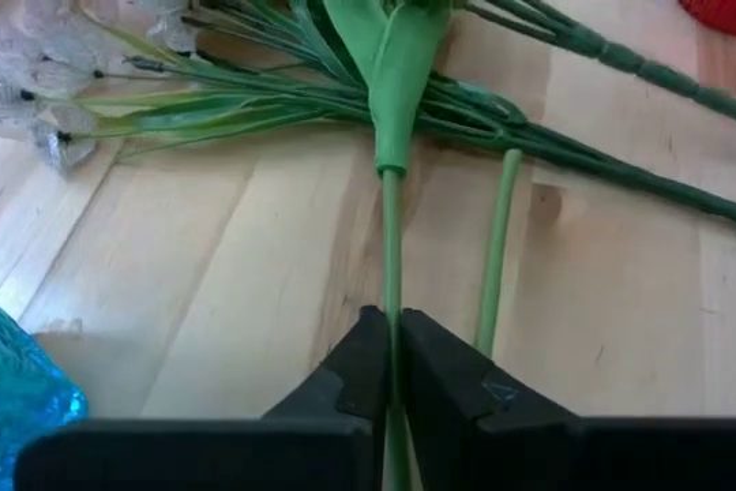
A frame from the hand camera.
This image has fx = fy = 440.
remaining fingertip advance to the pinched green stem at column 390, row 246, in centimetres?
1.0 cm.
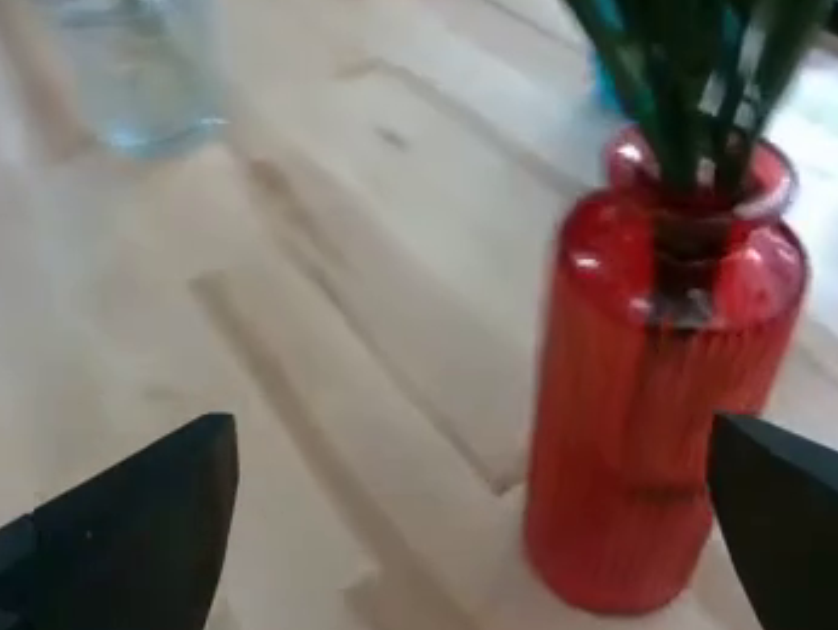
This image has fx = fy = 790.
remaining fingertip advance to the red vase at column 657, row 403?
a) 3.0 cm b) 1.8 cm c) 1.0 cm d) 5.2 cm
d
